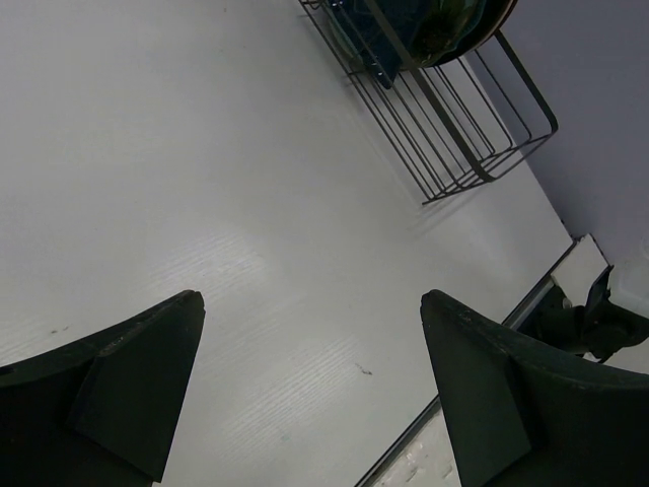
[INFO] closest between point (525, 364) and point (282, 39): Point (525, 364).
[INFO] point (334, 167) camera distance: 18.2 inches.
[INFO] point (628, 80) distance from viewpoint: 24.7 inches.
